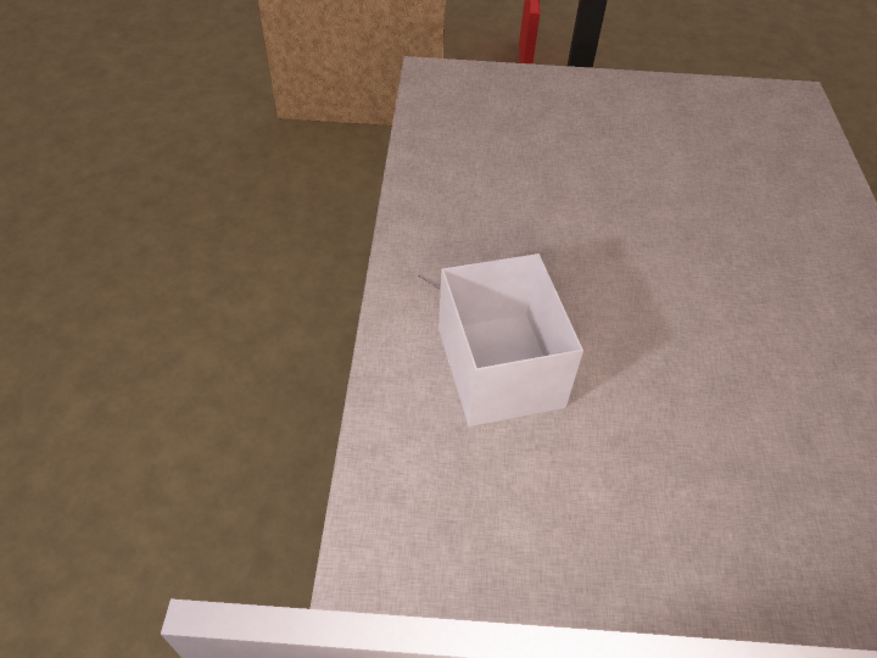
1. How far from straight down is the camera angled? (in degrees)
39°
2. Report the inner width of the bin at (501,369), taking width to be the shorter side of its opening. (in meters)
0.140 m
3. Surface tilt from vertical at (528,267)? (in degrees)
0°
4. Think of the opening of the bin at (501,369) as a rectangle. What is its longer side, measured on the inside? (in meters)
0.175 m
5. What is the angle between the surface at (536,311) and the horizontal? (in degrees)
90°
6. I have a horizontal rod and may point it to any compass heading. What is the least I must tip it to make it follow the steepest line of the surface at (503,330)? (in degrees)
0°
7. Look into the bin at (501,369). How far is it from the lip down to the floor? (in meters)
0.134 m
